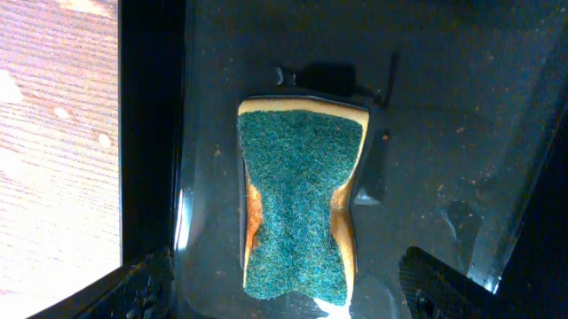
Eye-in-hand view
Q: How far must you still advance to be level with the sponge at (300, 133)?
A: approximately 0.033 m
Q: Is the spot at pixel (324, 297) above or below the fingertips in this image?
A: below
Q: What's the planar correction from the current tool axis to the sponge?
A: 0.006 m right / 0.033 m up
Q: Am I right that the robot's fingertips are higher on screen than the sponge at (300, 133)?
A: no
